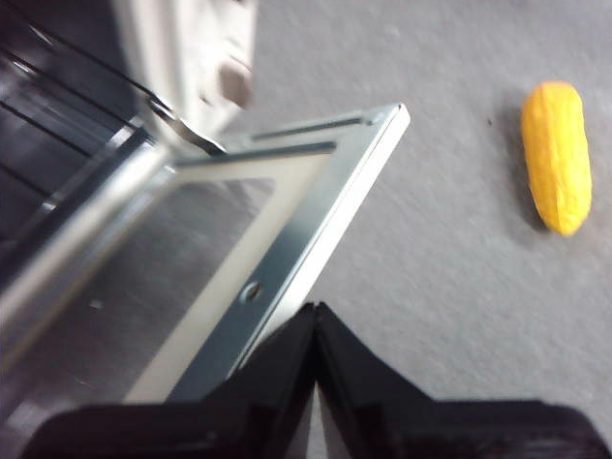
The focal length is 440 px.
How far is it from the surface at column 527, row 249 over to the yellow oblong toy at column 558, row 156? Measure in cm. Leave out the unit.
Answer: 7.5
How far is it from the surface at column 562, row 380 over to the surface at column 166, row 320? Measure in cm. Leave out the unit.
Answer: 25.8
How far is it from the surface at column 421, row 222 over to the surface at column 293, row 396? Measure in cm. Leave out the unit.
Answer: 25.2
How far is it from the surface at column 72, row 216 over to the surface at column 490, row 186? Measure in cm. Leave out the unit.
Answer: 29.3
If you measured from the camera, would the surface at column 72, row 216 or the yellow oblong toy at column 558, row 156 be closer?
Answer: surface at column 72, row 216
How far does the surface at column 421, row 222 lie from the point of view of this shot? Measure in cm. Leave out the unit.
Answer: 32.3
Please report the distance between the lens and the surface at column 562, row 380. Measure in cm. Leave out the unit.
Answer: 28.9
